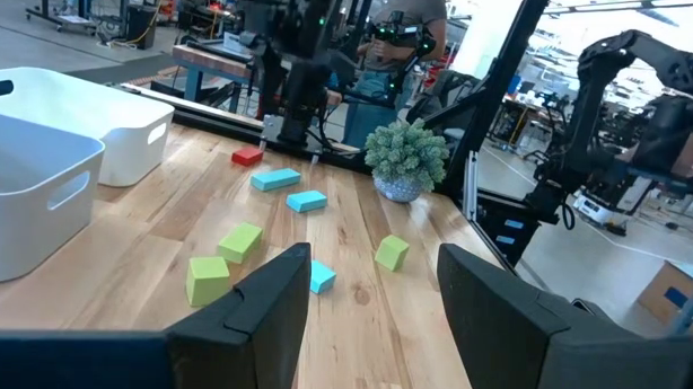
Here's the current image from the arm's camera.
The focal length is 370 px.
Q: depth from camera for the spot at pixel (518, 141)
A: 422.4 cm
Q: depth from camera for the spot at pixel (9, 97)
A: 47.3 cm
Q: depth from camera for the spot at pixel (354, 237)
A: 51.7 cm
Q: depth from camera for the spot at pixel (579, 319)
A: 6.4 cm
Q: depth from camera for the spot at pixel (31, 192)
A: 26.0 cm
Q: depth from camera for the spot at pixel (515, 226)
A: 86.9 cm
